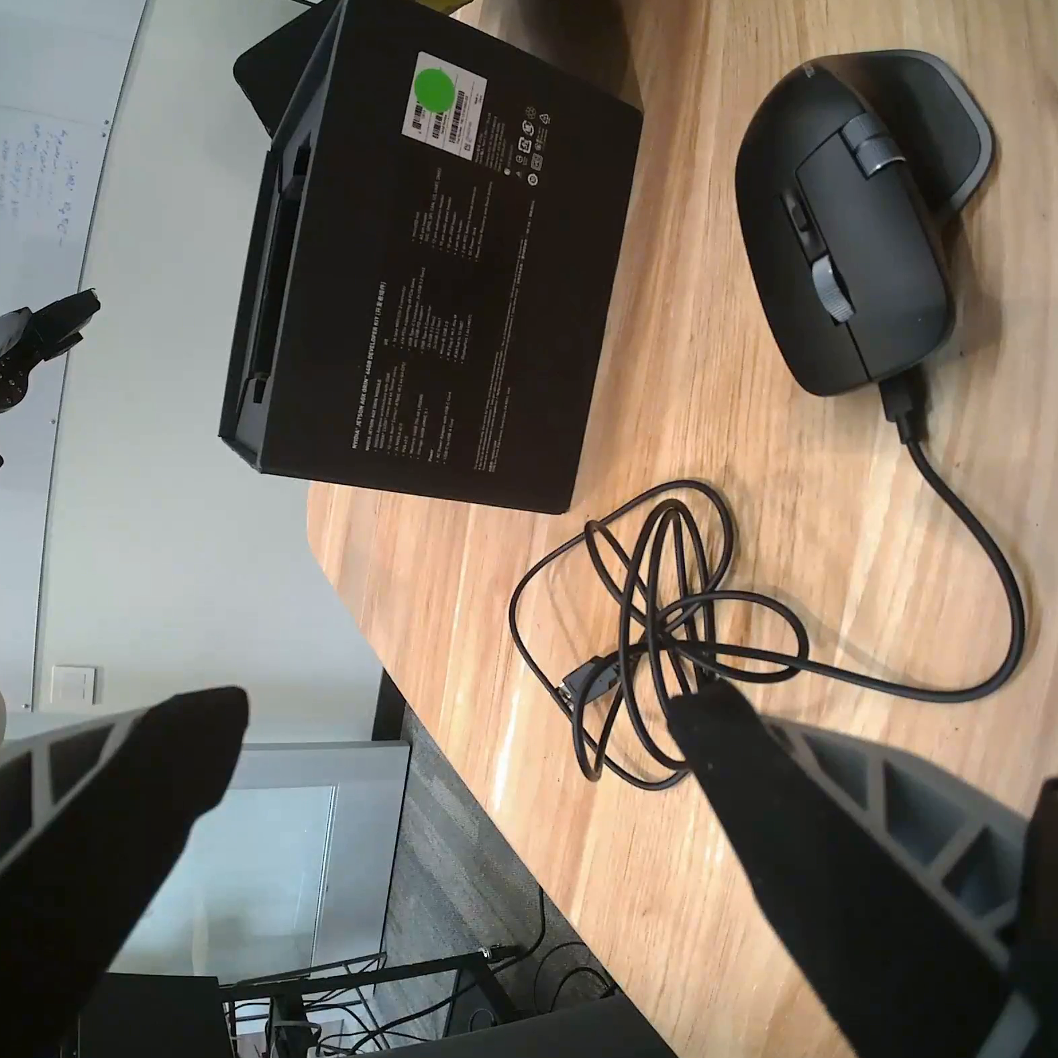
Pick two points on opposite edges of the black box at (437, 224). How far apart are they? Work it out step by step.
True size ≈ 20.7 cm
Opposite edges: (387, 491), (475, 31)
Size in pixels = √((475 - 387)² + (491 - 31)²) = 468 px
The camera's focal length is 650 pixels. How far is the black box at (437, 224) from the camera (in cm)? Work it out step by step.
Distance from the camera = focal length × true size / size in pixels = 650 × 20.7 / 468 = 28.8 cm
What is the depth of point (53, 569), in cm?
185.4
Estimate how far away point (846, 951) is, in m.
0.062
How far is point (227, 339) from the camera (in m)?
1.978
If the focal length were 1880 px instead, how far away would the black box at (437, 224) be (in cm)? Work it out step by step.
Distance from the camera = focal length × true size / size in pixels = 1880 × 20.7 / 468 = 83.2 cm
